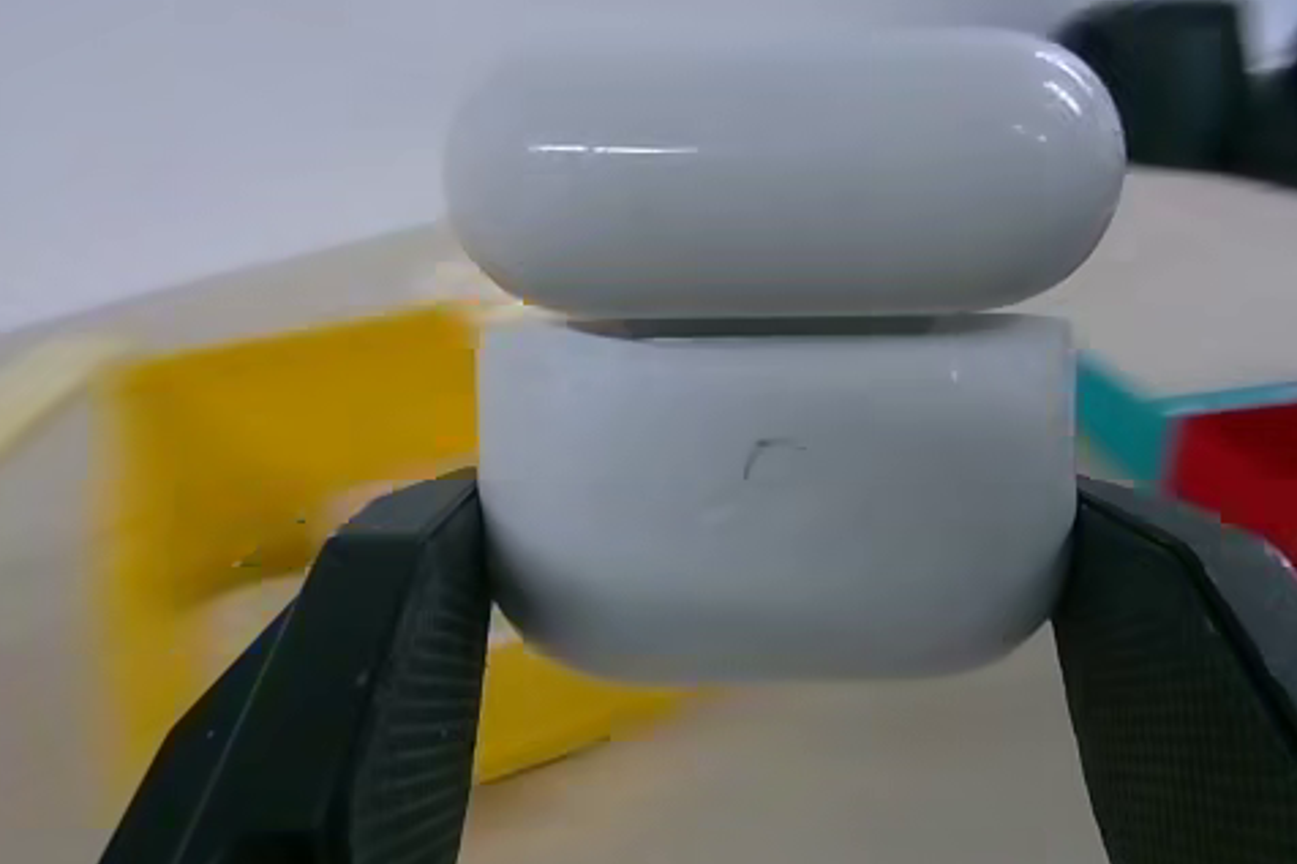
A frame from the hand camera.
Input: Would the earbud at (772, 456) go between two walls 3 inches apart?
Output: yes
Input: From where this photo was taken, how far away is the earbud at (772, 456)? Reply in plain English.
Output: The earbud at (772, 456) sits 8.2 centimeters from the camera.
